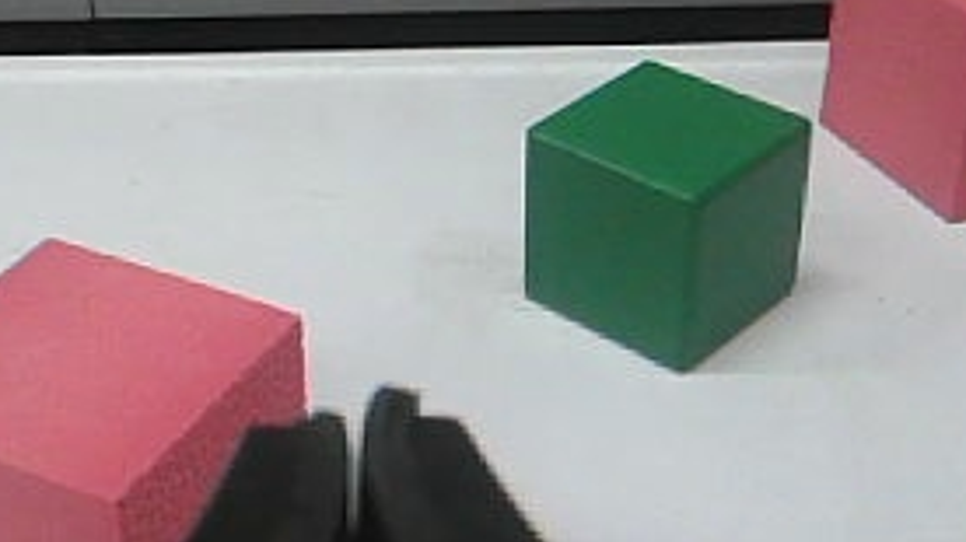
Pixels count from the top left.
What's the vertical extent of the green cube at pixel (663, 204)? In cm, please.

roughly 5.0 cm

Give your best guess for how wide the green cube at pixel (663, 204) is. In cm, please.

roughly 7.2 cm

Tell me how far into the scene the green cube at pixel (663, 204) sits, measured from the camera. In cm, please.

roughly 38.3 cm

